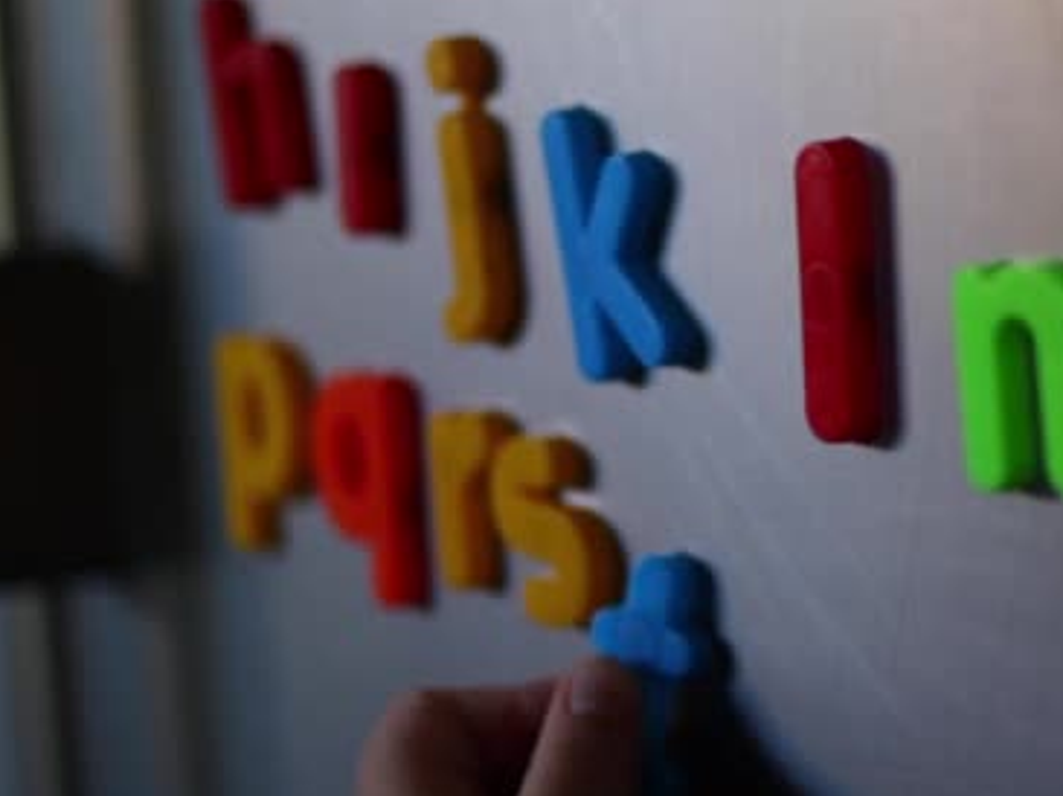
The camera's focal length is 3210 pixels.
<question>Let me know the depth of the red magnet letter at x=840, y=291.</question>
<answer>40.1 centimetres</answer>
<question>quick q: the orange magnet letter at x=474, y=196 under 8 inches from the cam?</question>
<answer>Nope</answer>
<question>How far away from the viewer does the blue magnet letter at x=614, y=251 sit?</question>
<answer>43.3 centimetres</answer>
